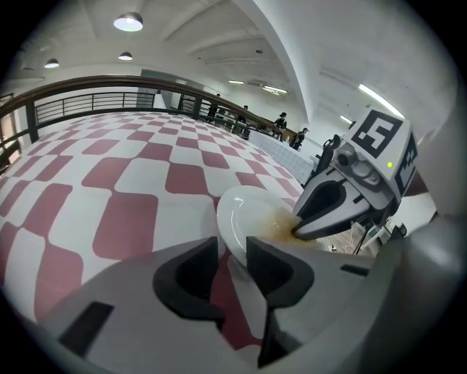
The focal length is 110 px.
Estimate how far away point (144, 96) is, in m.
3.24
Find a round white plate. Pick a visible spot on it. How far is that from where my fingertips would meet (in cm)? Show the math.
Where the fingertips would meet: at (238, 234), depth ≈ 11.0 cm
Round white plate: at (244, 208), depth ≈ 15.8 cm
Forward = object depth - fingertip depth = 15.8 - 11.0 = 4.8 cm
Right of the fingertips ≈ 1.1 cm
Down from the fingertips ≈ -1.8 cm
Straight-line distance = sqrt(forward^2 + right^2 + down^2) = sqrt(4.8^2 + 1.1^2 + (-1.8)^2) = 5.2 cm
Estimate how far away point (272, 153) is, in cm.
137.1
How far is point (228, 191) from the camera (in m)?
0.17
